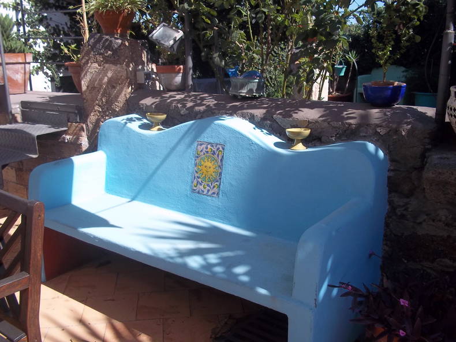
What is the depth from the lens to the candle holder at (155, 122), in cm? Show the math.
Edges: (146, 115), (166, 115)
Actual size parallel to the image plane ≈ 13.4 cm
Apparent size = 166 - 146 = 20 px
Focal length ≈ 470 px
Depth = focal length · actual size / apparent size = 470 · 13.4 / 20 = 314.9 cm
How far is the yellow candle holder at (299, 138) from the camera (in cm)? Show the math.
Edges: (285, 131), (310, 131)
Actual size parallel to the image plane ≈ 13.3 cm
Apparent size = 310 - 285 = 25 px
Depth = focal length · actual size / apparent size = 470 · 13.3 / 25 = 250.0 cm
